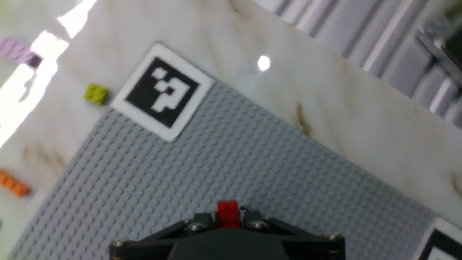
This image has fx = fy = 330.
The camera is 30 cm above the tabletop.
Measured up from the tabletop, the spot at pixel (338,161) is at 0 cm.
